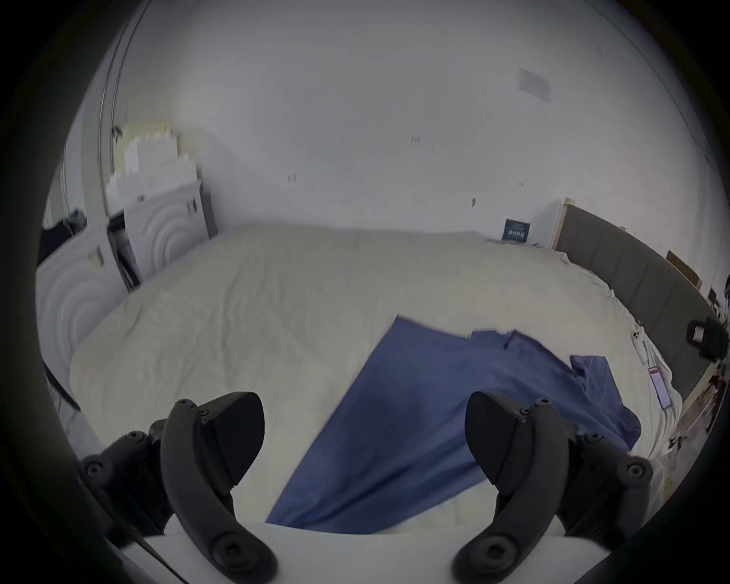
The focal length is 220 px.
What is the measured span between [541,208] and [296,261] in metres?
1.35

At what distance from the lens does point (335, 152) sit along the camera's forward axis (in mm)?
932

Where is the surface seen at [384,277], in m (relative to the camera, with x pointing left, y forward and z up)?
(-0.055, 0.622, 0.044)

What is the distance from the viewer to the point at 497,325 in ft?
1.48

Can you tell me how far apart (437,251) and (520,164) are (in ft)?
2.52

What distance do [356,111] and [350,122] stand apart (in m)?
0.06

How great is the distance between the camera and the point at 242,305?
50.1 cm

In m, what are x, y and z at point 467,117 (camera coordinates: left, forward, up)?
(-0.498, 0.748, 0.863)

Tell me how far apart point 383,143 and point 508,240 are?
877 millimetres

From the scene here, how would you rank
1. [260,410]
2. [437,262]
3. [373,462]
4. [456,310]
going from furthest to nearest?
[437,262] > [456,310] > [373,462] > [260,410]

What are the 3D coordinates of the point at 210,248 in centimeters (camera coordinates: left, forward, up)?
(74.1, 84.4, 21.1)

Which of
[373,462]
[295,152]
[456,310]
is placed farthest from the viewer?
[295,152]

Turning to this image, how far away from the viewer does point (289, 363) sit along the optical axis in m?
0.37

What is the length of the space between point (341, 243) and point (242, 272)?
0.41 m

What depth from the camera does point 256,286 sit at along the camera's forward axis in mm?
574

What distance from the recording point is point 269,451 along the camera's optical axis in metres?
0.23

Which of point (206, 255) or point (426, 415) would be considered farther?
point (206, 255)

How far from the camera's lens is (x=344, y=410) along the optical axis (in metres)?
0.30

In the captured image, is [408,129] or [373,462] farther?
[408,129]

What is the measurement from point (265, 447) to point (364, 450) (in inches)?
5.63

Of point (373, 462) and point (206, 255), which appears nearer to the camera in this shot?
point (373, 462)

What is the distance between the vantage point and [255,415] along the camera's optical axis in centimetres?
8.3

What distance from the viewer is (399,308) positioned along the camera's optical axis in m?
0.50
